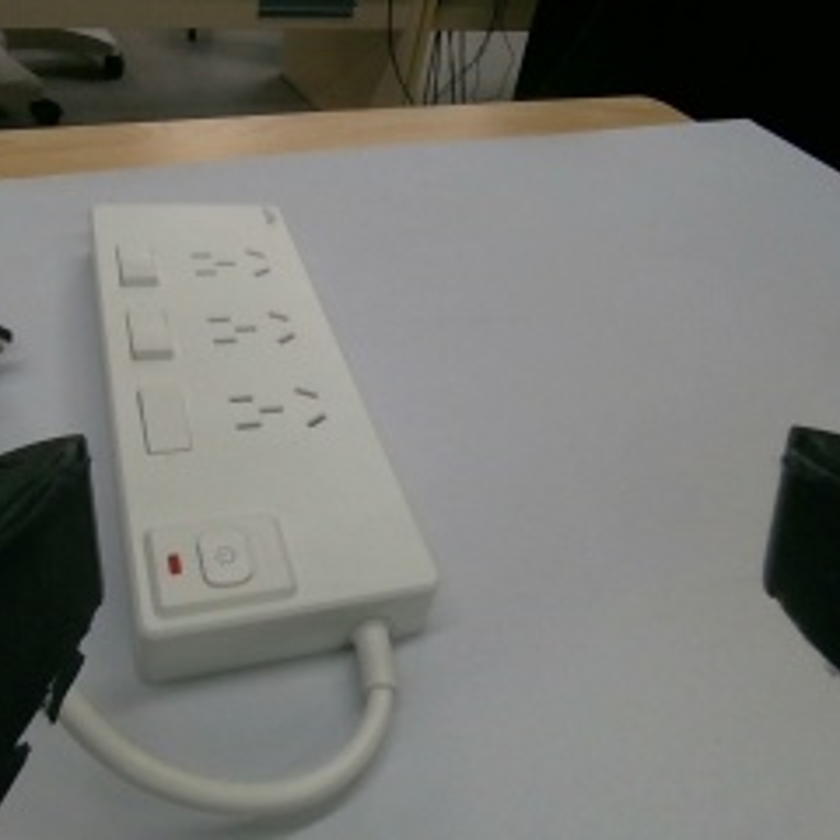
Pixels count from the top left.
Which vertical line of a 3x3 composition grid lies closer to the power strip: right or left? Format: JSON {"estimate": "left"}
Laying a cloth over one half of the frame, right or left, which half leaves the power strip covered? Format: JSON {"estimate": "left"}
